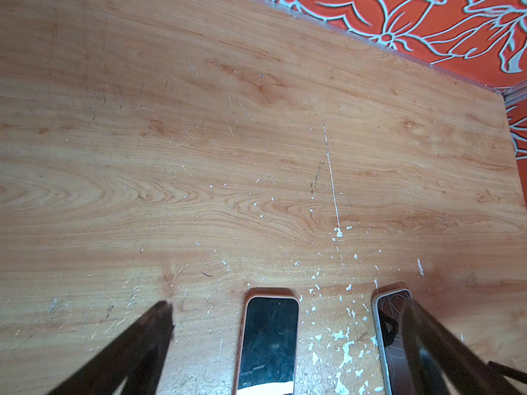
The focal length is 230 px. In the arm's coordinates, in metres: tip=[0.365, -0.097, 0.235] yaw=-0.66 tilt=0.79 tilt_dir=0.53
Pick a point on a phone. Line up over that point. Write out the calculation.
Phone: at (269, 332)
Spot straight below the gripper: (218, 268)
Offset right in the picture ≈ 0.066 m
Offset up in the picture ≈ -0.073 m
Picture right, in the arm's axes = (cos(yaw), sin(yaw)) = (cos(-0.66), sin(-0.66)) = (0.790, -0.613)
Picture up, in the arm's axes = (-sin(yaw), cos(yaw)) = (0.613, 0.790)
Move = offset right × picture right + offset up × picture up = 0.066 × (0.790, -0.613) + (-0.073) × (0.613, 0.790) = (0.007, -0.098) m
New position = tip + move = (0.365, -0.097) + (0.007, -0.098) = (0.372, -0.195) m
Distance to move = √(0.007² + (-0.098)²) = 0.098 m
Already lined up (within 0.02 m)? 0.098 ≥ 0.02, so no
